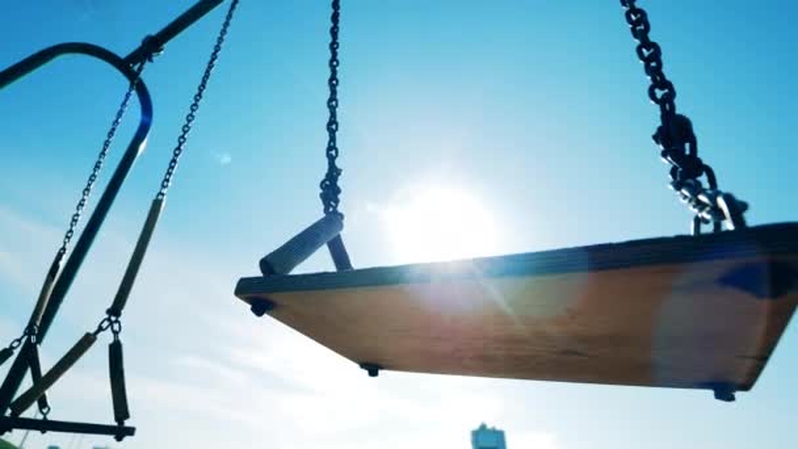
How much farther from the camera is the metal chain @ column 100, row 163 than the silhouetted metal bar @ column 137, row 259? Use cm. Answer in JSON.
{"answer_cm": 42.9}
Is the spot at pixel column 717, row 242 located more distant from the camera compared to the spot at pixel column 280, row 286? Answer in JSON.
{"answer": false}
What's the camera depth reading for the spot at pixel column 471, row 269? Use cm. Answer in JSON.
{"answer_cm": 74.9}
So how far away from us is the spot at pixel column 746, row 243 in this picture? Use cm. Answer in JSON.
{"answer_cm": 64.3}
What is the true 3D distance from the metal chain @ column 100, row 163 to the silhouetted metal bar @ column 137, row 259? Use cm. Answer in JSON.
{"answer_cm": 63.3}
